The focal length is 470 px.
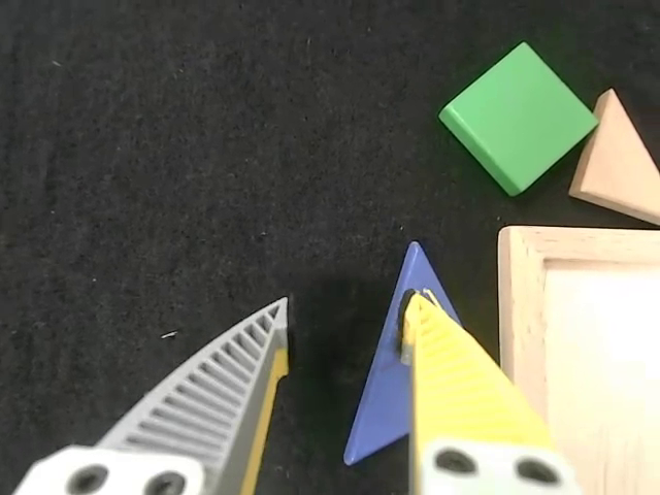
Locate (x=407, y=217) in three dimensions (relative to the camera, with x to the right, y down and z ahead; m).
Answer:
(0.027, -0.008, 0.145)

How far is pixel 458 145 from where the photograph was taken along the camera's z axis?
0.487 ft

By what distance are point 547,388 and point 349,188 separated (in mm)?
82

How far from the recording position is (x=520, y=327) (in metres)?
0.14

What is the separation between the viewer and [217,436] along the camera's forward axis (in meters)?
0.08

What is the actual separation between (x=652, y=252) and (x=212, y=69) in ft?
0.47

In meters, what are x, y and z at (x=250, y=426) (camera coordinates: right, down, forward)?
(-0.013, 0.036, 0.091)

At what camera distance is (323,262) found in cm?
14.3

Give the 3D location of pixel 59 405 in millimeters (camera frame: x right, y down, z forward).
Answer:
(-75, 47, 135)

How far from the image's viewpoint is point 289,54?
0.15 meters

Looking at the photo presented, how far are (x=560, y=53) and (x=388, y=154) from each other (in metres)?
0.07

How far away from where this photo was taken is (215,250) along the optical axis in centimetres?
14.2

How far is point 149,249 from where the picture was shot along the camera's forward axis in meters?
0.14

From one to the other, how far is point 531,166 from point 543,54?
0.04 m

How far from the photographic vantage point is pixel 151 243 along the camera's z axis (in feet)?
0.47

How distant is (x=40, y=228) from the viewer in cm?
14.1

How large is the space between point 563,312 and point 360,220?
6.6cm

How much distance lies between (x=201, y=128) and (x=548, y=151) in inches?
4.17
